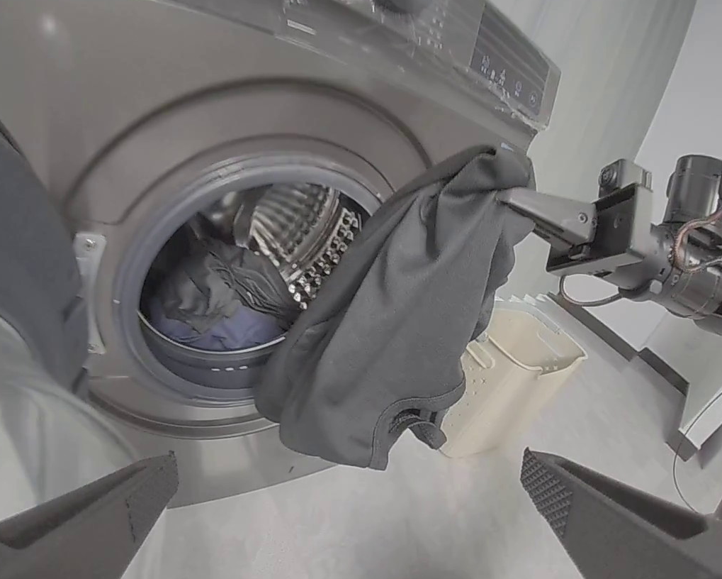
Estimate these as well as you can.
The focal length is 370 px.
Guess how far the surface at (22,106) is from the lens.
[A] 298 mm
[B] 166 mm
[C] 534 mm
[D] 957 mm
[B] 166 mm

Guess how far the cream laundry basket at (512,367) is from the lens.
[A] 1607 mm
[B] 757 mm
[B] 757 mm

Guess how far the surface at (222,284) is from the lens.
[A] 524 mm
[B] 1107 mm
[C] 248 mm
[A] 524 mm

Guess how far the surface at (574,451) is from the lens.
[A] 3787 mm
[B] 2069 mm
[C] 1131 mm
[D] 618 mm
[C] 1131 mm

